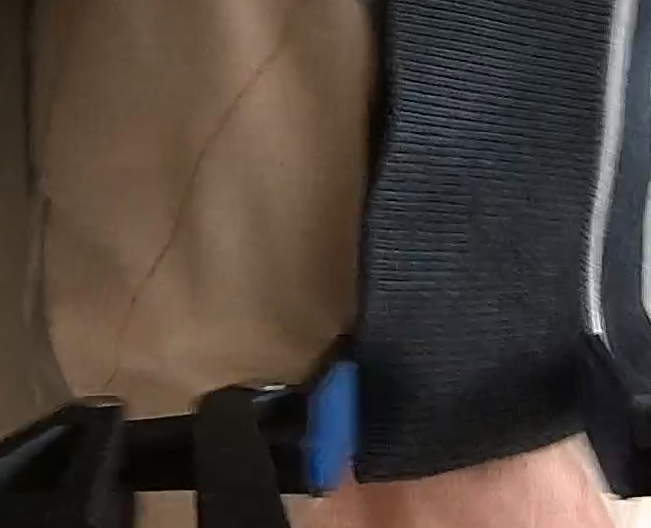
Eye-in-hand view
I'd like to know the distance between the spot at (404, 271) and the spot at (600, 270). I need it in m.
0.05 m
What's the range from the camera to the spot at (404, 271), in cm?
15 cm
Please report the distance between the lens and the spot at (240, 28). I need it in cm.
15 cm
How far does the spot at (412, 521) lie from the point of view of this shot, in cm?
17 cm
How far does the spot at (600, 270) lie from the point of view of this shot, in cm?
17 cm
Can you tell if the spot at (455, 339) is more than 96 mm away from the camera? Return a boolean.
true
